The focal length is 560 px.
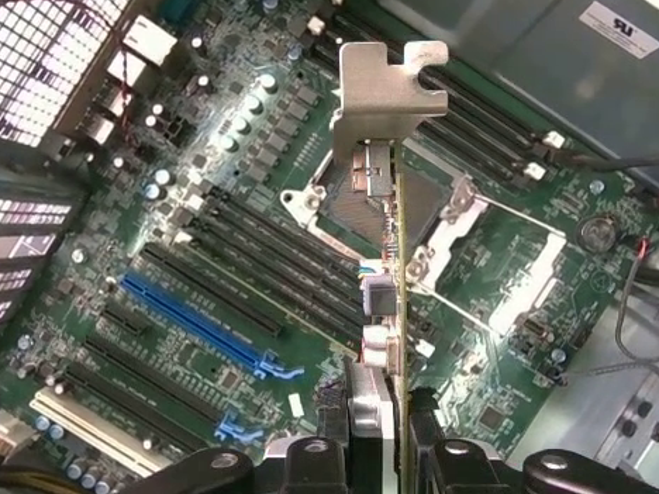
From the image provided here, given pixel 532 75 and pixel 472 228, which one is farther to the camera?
pixel 472 228

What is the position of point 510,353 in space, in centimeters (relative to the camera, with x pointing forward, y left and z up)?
(32.0, -10.5, -6.2)

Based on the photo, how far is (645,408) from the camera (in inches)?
13.14

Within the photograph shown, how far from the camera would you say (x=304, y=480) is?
10.1 centimetres

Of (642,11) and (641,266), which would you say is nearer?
(642,11)

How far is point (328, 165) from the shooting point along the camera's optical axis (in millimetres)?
314

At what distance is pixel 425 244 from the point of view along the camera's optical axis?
31.5 centimetres

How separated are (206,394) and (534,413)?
0.191m

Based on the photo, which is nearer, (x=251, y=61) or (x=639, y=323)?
(x=251, y=61)

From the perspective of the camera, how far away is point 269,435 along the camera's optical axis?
32.0 centimetres

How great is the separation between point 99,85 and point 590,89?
0.818ft

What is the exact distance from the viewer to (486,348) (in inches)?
12.58

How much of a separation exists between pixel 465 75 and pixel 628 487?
10.24 inches

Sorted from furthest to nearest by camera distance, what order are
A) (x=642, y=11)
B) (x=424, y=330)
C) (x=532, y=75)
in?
(x=424, y=330) > (x=532, y=75) > (x=642, y=11)

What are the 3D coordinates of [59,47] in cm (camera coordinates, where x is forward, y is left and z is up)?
(24.8, 12.1, 8.9)

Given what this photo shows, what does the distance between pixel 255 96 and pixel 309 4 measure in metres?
0.060

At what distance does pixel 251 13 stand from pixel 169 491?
0.278 m

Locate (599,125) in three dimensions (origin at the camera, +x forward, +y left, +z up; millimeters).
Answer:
(290, -144, 65)

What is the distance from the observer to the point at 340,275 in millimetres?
315

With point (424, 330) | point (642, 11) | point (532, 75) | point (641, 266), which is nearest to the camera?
point (642, 11)

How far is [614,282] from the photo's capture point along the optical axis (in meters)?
0.319

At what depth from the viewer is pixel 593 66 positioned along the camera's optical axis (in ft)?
0.792

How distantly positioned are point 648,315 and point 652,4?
0.742ft
